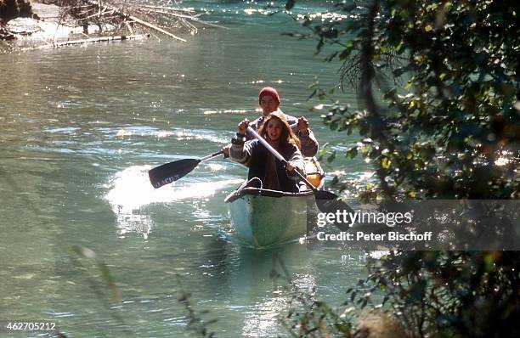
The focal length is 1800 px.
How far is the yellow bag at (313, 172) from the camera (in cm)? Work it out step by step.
Endpoints: (312, 157), (317, 188)
Real span ≈ 32.8 cm
Span in the image = √((317 − 312)² + (188 − 157)²) = 31 px
Depth = focal length × real span / span in the image = 1800 × 32.8 / 31 = 1904.5 cm
